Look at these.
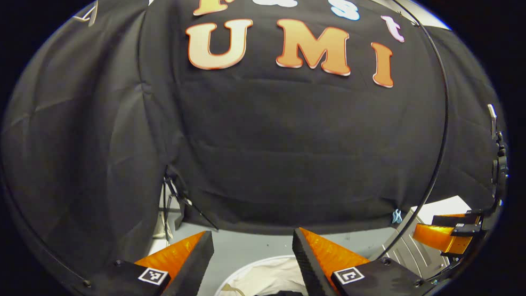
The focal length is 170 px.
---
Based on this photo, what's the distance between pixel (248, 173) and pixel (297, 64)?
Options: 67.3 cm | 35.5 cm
67.3 cm
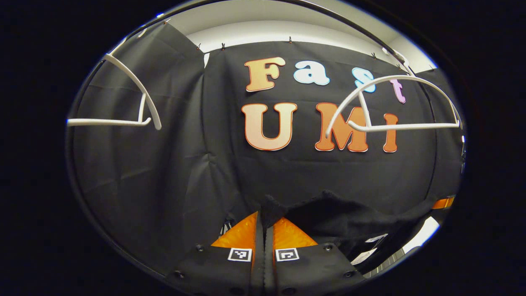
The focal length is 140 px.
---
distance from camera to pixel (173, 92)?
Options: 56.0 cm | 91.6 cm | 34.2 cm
56.0 cm
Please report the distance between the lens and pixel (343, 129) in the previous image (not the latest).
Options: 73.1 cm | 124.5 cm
73.1 cm
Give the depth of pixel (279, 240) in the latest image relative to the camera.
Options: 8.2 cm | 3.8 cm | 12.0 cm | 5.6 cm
8.2 cm
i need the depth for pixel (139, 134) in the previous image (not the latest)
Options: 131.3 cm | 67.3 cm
67.3 cm
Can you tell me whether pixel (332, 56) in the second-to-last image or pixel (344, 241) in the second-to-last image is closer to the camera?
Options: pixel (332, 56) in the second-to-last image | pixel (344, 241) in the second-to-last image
pixel (332, 56) in the second-to-last image
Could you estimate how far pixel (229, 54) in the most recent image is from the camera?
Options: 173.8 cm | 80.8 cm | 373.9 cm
80.8 cm
